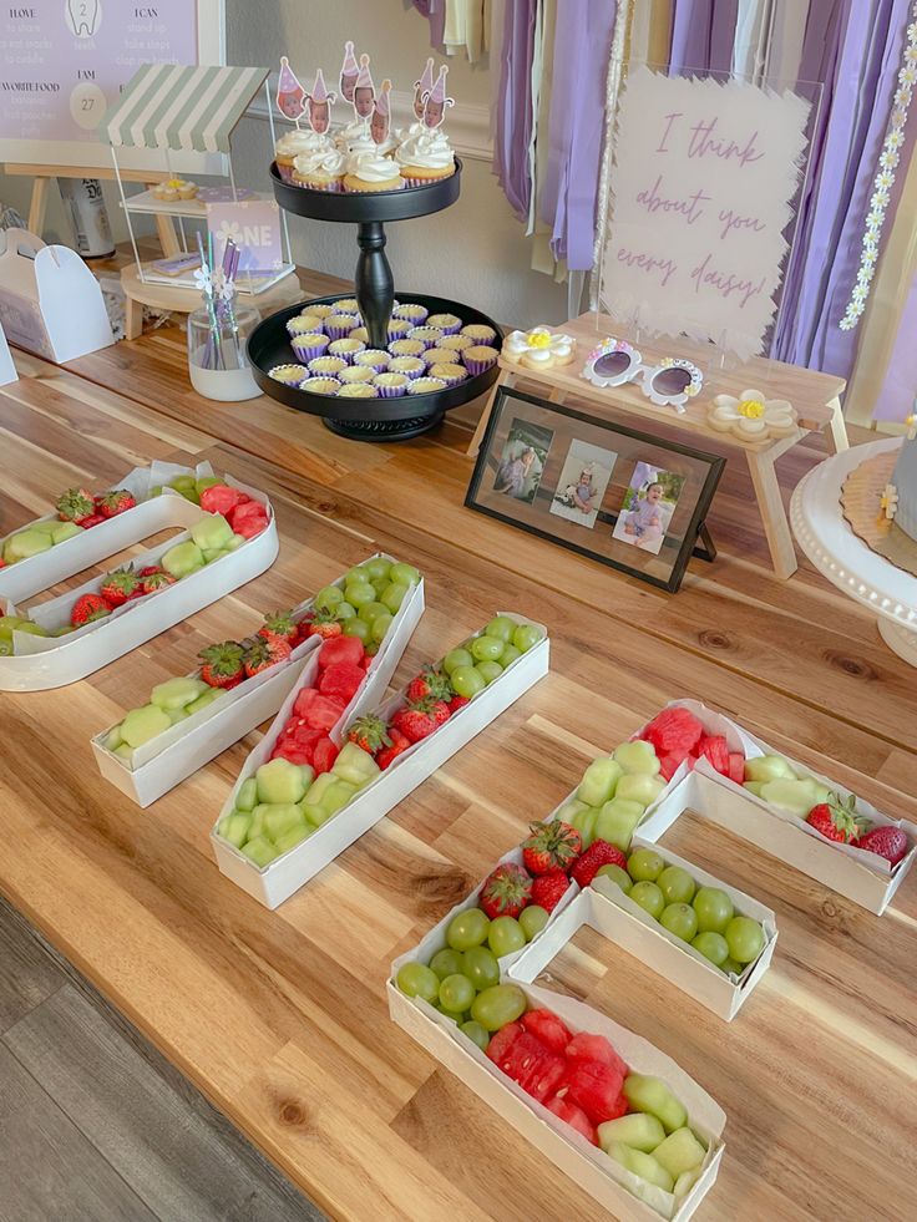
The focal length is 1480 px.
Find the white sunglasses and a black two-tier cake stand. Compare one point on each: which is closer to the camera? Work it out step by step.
White sunglasses: at (650, 376), depth ≈ 140.6 cm
Black two-tier cake stand: at (370, 309), depth ≈ 162.3 cm
Comparison: 140.6 < 162.3
Answer: white sunglasses
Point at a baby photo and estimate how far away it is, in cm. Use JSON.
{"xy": [648, 507], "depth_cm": 139.1}
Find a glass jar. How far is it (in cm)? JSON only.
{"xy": [222, 354], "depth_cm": 174.5}
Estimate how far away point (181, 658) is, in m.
1.347
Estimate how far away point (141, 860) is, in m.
1.170
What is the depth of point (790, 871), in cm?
114.7
